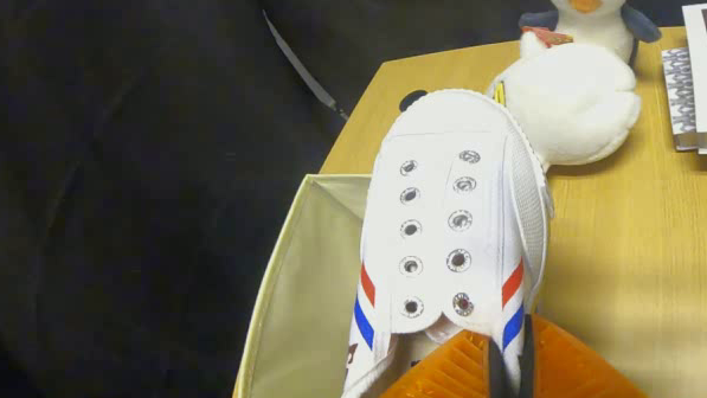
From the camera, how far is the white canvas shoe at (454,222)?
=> 14.3 cm
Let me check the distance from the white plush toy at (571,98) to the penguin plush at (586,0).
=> 14.1 cm
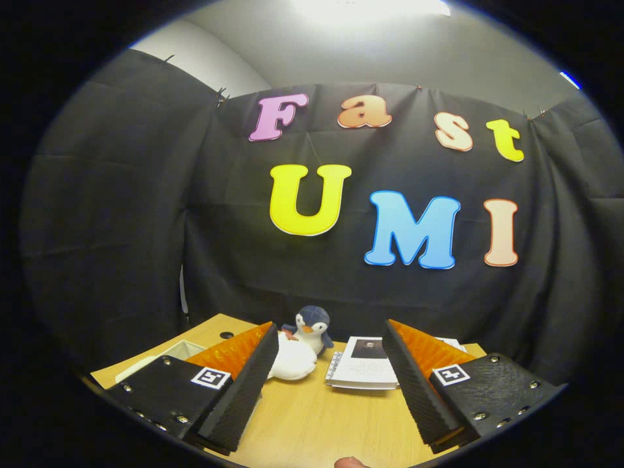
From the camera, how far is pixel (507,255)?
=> 59.4 cm
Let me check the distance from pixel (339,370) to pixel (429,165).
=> 89.4 cm
